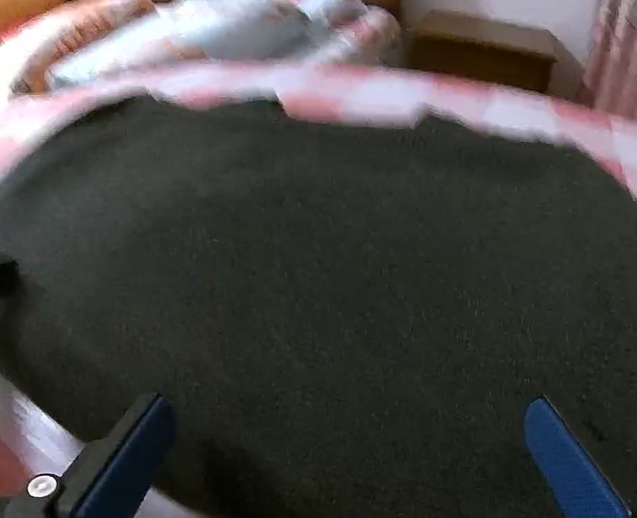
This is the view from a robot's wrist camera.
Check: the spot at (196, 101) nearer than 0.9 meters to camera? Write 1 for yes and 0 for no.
1

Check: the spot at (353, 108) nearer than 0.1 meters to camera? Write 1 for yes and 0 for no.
0

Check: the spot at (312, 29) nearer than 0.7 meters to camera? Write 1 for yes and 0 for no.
0

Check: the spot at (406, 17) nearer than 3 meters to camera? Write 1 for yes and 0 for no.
1

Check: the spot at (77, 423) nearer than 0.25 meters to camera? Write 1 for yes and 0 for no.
1

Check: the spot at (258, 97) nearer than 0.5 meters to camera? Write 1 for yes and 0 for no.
1

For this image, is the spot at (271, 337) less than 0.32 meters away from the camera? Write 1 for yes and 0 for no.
1

